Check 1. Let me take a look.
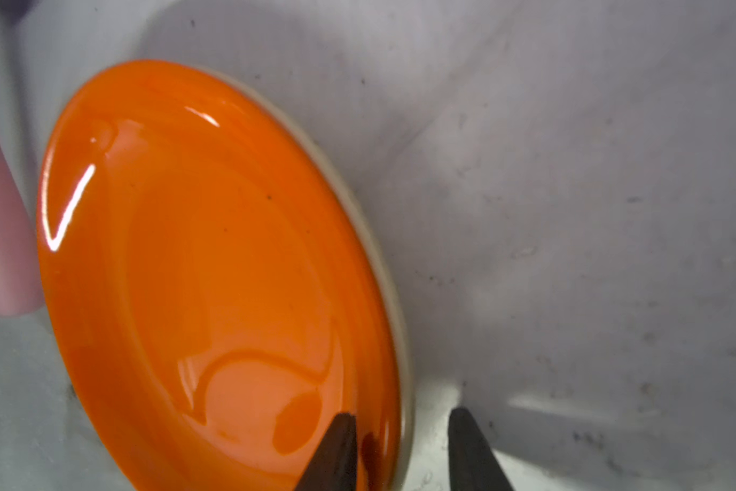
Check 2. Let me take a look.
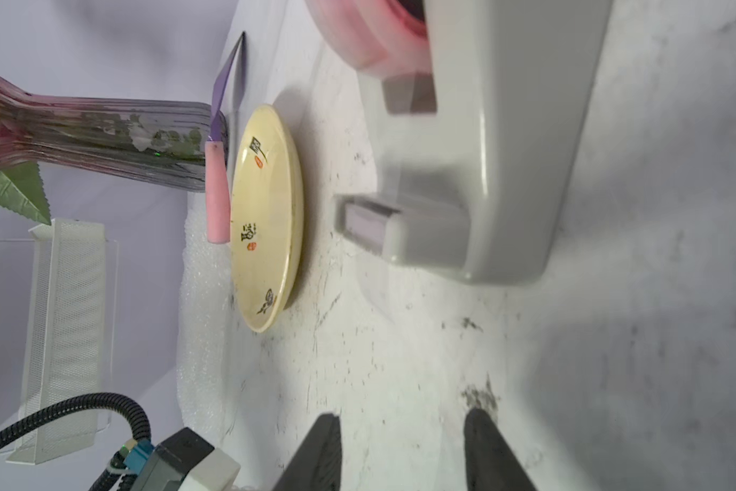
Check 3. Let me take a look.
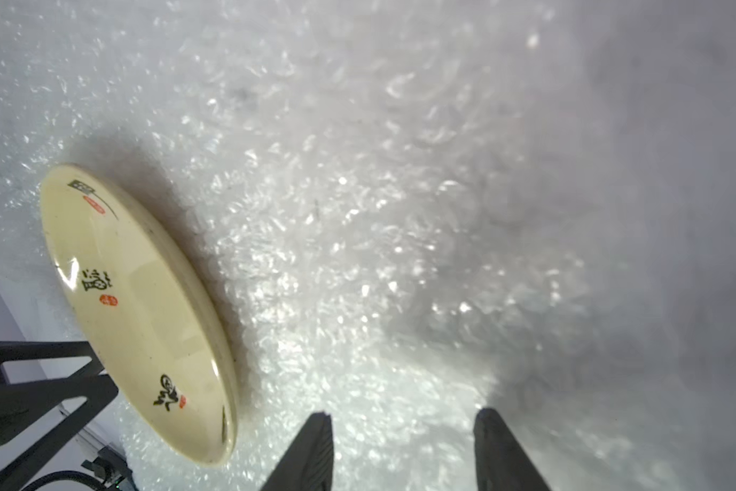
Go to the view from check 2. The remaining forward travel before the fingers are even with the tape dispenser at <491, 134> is 17 mm.
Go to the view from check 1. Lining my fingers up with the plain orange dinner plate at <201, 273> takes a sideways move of 67 mm to the left.
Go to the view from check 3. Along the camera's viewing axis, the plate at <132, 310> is 196 mm out.
